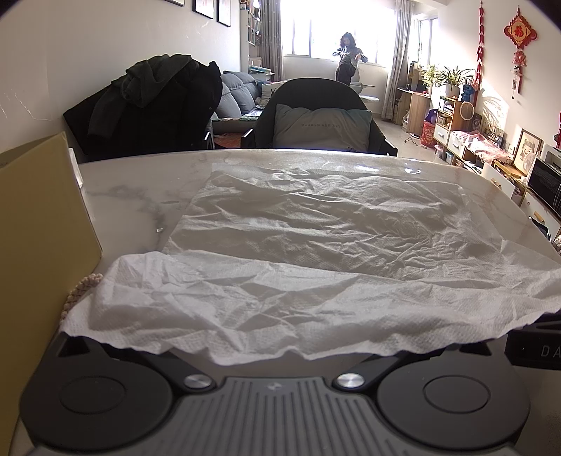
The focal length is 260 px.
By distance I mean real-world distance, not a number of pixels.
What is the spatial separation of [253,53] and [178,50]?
8.311 feet

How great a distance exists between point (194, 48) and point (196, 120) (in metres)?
1.400

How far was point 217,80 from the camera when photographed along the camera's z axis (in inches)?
38.68

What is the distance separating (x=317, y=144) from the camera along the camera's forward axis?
1013mm

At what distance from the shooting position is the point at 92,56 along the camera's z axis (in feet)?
2.305

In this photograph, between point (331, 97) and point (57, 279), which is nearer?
point (57, 279)

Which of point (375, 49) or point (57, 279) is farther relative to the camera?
point (375, 49)

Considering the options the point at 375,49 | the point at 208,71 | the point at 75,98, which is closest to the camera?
the point at 75,98

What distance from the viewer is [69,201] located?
147 mm

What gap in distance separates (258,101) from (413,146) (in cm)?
214.4

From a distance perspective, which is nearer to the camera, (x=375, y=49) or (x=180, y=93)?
(x=180, y=93)

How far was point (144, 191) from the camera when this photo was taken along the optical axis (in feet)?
1.058

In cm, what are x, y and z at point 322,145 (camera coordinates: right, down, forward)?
(20.0, -40.5, 101.0)

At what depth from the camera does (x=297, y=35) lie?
3.487m

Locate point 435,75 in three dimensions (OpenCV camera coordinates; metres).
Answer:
(2.248, -2.341, 2.552)

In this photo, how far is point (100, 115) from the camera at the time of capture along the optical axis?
0.797 meters

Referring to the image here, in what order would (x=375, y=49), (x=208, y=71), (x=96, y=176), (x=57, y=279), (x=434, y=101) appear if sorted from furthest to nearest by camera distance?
(x=375, y=49)
(x=434, y=101)
(x=208, y=71)
(x=96, y=176)
(x=57, y=279)

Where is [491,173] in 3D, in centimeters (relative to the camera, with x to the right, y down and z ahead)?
(195.7, -63.3, 167.6)

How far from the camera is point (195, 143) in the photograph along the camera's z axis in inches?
36.82

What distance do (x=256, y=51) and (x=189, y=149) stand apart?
375.7 centimetres

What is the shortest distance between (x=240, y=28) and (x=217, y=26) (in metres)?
1.057

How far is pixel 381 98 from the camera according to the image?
3.919m

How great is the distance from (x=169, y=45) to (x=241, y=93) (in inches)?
43.80
